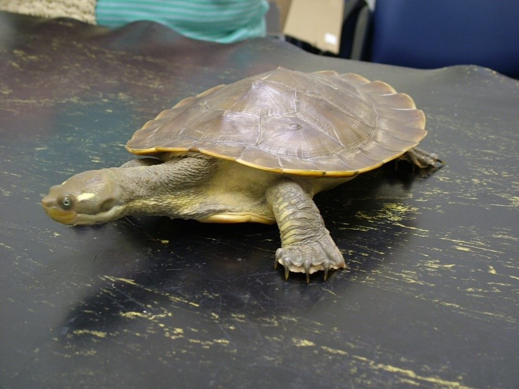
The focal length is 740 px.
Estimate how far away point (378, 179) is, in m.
0.627
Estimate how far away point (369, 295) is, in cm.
49.6
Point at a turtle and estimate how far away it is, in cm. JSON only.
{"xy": [255, 159], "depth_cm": 52.2}
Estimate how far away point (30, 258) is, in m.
0.527
